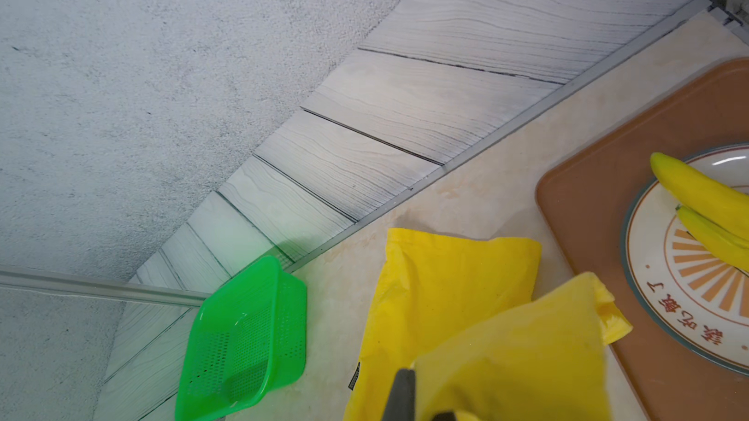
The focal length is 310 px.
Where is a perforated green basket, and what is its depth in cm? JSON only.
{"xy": [244, 355], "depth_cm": 72.3}
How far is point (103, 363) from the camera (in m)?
0.74
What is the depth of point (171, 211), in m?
0.72
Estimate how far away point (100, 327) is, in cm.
74.7
